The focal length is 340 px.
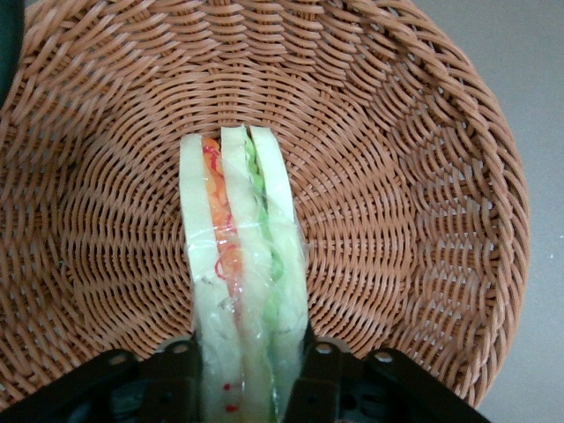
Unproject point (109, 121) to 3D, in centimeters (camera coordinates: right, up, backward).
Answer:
(-10.3, 5.6, -20.0)

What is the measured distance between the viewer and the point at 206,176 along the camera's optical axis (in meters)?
0.145

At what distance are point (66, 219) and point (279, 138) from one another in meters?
0.138

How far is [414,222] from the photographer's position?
0.677 feet

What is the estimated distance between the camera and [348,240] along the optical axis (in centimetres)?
20.7

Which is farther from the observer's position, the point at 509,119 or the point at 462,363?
the point at 509,119

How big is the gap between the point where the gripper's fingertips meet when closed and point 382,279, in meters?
0.088

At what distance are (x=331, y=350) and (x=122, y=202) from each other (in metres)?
0.153

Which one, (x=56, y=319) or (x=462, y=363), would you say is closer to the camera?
(x=462, y=363)

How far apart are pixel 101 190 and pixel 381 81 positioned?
0.562ft

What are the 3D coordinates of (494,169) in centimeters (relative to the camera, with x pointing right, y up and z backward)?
(9.8, 2.2, -15.8)

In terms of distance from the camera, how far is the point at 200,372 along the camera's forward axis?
119 mm

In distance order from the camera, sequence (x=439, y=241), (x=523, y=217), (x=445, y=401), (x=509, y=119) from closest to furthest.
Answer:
(x=445, y=401) < (x=523, y=217) < (x=439, y=241) < (x=509, y=119)

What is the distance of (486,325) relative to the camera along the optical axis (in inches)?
6.63

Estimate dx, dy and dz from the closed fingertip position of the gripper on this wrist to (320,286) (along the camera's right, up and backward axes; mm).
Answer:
(34, 9, -48)

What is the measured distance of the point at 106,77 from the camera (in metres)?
0.184

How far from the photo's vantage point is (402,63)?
166 millimetres

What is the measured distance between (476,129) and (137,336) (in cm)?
22.2

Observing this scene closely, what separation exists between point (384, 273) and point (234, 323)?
0.385 ft

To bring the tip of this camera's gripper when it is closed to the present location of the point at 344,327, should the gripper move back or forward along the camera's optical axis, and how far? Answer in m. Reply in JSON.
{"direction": "forward", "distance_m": 0.053}

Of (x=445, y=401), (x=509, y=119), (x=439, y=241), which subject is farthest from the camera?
(x=509, y=119)

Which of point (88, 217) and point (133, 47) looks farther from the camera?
point (88, 217)

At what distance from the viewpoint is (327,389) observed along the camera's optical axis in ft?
0.299

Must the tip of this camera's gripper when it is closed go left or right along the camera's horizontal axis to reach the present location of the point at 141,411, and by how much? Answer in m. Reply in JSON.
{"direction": "left", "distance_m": 0.023}

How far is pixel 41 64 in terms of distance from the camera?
162 millimetres

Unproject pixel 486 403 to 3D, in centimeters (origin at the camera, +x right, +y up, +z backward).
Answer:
(14.0, -13.0, -23.6)

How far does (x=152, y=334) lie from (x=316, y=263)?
112mm
